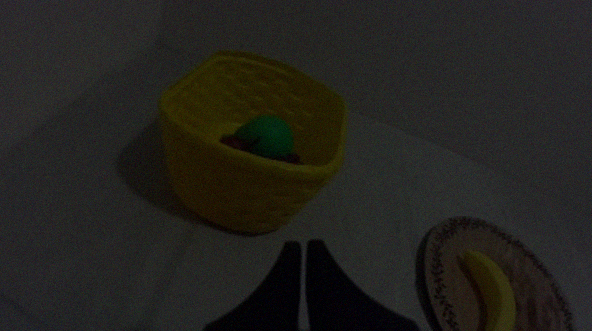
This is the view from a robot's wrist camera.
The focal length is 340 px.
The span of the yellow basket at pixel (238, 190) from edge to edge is 191 millimetres.
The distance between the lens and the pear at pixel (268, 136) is 422 millimetres.
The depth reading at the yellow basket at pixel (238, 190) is 319 millimetres.
